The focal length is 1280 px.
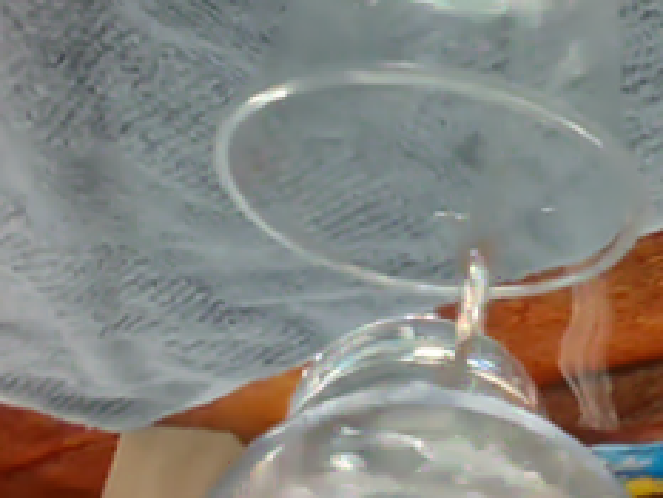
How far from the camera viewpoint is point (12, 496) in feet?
2.787

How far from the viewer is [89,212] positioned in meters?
0.455

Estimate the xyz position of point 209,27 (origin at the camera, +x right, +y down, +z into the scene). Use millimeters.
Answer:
(-33, -59, 344)

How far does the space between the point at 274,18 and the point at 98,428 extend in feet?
1.256

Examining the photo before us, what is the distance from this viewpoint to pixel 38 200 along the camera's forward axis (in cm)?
45.3

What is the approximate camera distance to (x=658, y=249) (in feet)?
1.354

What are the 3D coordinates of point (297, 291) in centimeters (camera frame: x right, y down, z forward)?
(-1.3, 1.6, 48.2)

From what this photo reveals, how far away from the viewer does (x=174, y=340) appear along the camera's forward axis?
0.543 m

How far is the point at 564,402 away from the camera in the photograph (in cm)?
53.9

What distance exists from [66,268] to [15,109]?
108 millimetres

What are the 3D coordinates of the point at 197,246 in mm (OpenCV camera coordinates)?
(-48, -1, 463)

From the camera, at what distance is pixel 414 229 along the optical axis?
0.243 m

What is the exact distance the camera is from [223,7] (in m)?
0.335

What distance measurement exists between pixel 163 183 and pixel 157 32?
85mm

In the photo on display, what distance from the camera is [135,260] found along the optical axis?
48.4cm
